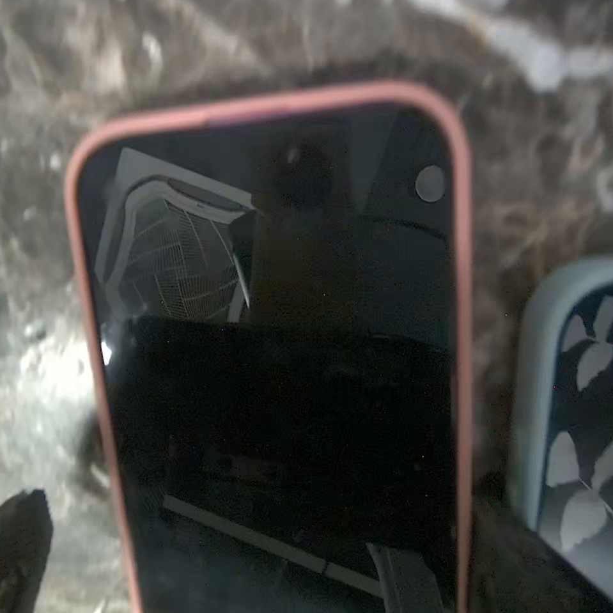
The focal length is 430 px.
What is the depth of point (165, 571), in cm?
10.1
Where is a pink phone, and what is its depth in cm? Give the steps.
Position in the image: (270, 224)
Edge pixels: (92, 364), (471, 358)
Span in the image = √((471 - 92)² + (364 - 358)²) = 379 px
Physical span ≈ 7.8 cm
Distance from the camera = focal length · physical span / span in the image = 430 · 7.8 / 379 = 8.8 cm
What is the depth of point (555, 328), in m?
0.08
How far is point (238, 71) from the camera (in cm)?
8.5
